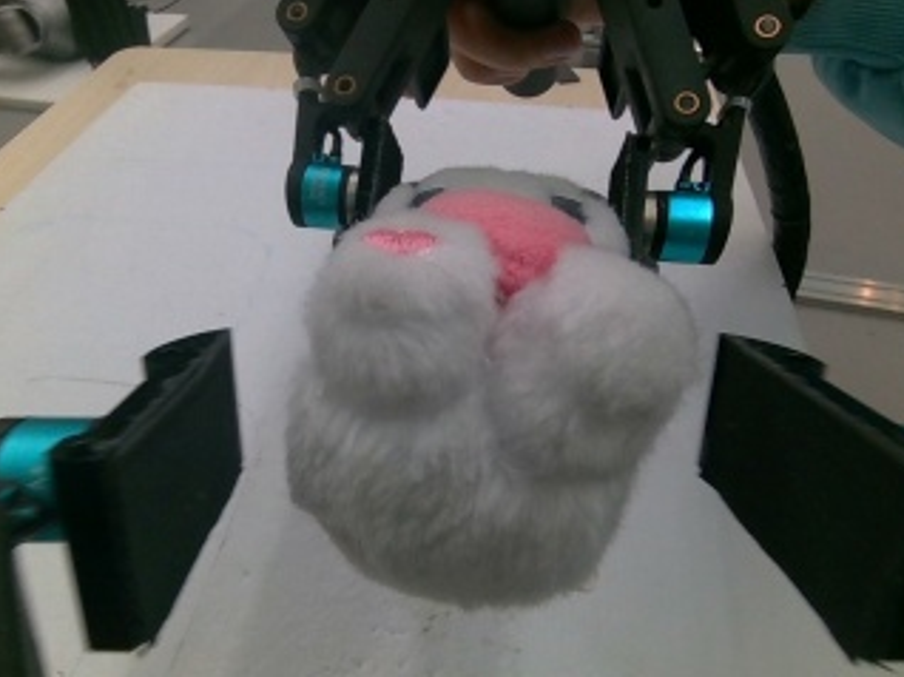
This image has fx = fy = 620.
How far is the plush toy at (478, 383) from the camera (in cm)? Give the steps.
Physical size ≈ 4.2 cm
Edge pixels: (310, 299), (638, 463)
Apparent size = √((638 - 310)² + (463 - 299)²) = 367 px
Depth = focal length × physical size / apparent size = 620 × 4.2 / 367 = 7.1 cm
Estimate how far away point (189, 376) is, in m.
0.083
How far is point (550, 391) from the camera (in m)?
0.065
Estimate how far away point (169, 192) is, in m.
0.430
